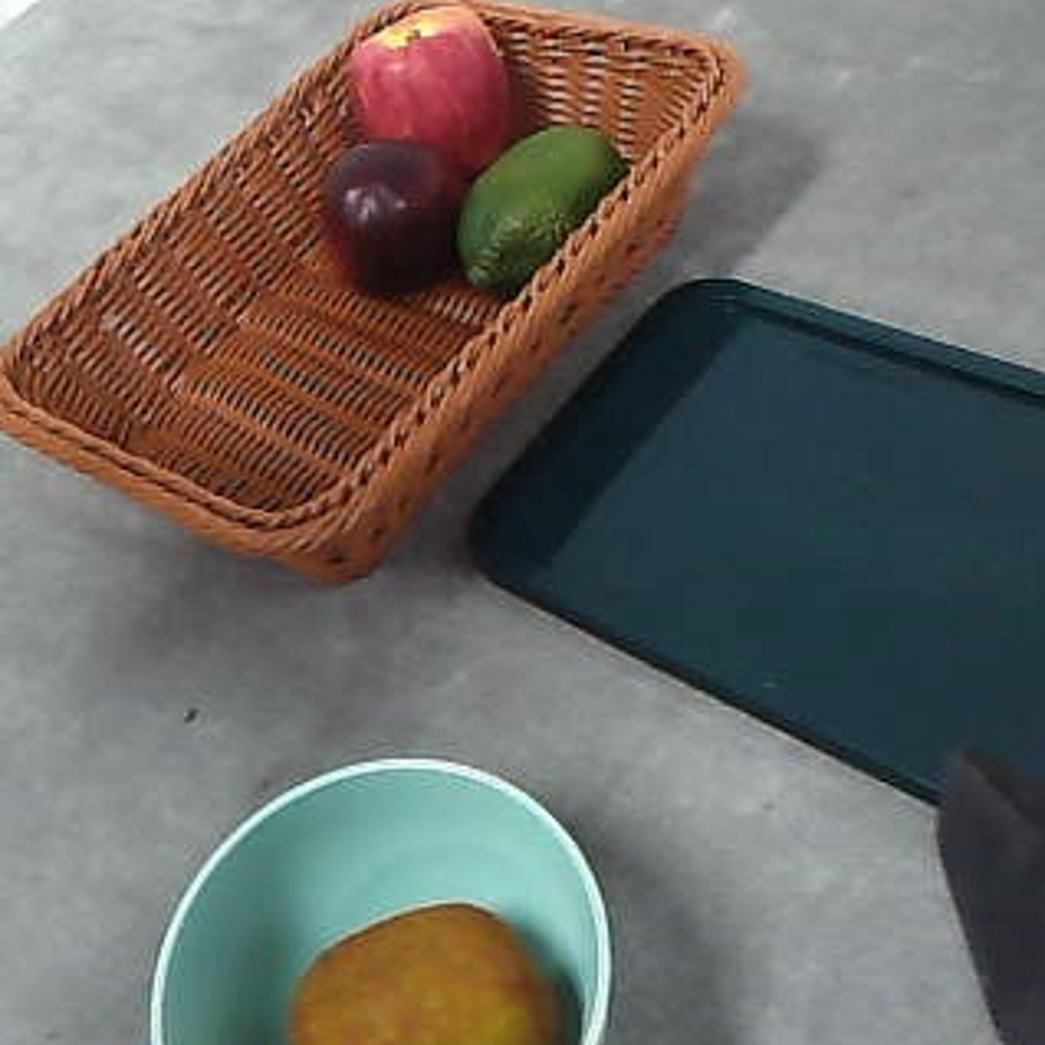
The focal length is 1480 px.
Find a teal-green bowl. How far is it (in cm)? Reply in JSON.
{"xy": [372, 842], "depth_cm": 42.7}
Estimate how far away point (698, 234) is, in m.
0.617
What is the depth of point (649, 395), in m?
0.559
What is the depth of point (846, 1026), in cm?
39.1
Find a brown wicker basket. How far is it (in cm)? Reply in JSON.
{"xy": [284, 409], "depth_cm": 59.8}
